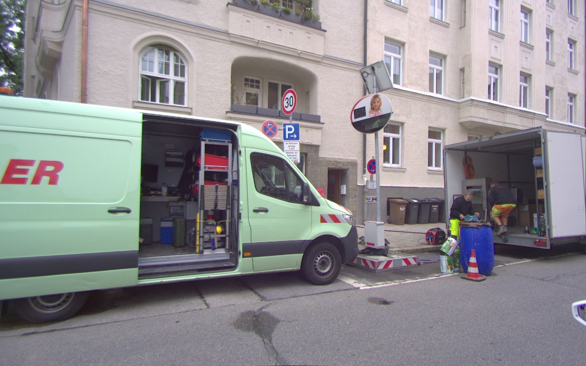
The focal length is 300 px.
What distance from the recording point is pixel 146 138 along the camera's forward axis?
547 cm

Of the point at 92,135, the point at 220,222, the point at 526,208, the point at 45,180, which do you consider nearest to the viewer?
the point at 45,180

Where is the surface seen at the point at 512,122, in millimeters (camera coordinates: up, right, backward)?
(3327, 11918, -16485)

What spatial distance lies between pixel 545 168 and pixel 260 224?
6381 mm

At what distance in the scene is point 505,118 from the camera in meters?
16.2

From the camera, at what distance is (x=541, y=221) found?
6.62 m

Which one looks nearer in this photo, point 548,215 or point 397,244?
point 548,215

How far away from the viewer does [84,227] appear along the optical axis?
3.49 meters

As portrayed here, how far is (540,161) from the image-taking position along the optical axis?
6555mm

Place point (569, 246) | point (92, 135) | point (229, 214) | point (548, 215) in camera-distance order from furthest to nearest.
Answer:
point (569, 246) → point (548, 215) → point (229, 214) → point (92, 135)

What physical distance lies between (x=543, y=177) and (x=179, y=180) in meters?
7.62

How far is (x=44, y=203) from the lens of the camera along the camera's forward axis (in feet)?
11.1

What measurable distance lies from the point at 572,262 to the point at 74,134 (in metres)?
9.31

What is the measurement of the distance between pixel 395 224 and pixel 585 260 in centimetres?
614

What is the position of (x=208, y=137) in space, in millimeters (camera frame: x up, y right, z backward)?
(709, -1325, -4618)

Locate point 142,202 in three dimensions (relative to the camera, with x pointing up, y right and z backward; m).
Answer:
(-0.30, -2.81, -5.52)

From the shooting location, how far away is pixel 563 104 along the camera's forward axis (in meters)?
20.2

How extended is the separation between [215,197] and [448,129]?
14.1 metres

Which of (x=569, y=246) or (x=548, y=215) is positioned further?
(x=569, y=246)

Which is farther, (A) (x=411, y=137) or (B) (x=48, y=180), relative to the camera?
(A) (x=411, y=137)

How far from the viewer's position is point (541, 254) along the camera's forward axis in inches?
289

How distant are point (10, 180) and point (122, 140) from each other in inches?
46.0

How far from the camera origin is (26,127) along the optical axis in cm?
340
